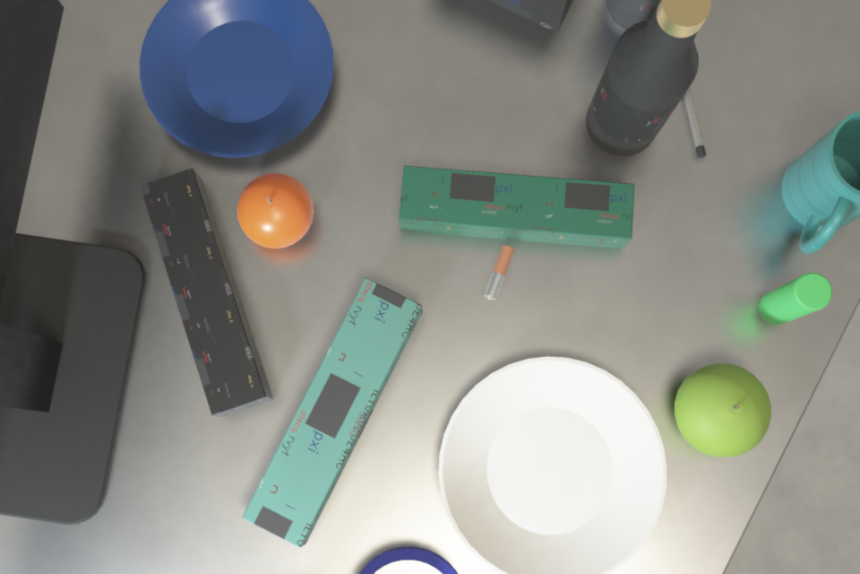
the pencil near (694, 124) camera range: 34.6 inches
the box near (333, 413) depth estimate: 31.9 inches
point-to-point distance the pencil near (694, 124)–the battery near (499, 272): 8.0 inches
